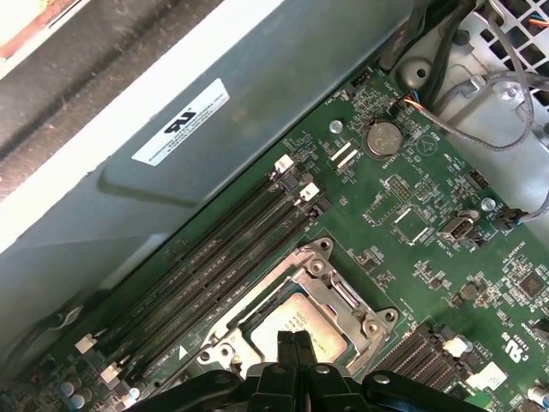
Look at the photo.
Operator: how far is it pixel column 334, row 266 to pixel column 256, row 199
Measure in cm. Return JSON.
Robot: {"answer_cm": 6.1}
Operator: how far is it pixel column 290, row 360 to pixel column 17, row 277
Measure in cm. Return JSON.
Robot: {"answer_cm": 9.2}
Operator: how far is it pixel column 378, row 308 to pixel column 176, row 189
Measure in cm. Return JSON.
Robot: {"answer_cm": 13.7}
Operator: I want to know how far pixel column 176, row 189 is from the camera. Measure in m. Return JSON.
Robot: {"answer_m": 0.137}
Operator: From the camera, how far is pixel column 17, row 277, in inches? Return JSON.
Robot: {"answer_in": 4.0}
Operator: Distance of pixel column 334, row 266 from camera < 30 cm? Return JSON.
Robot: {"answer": true}
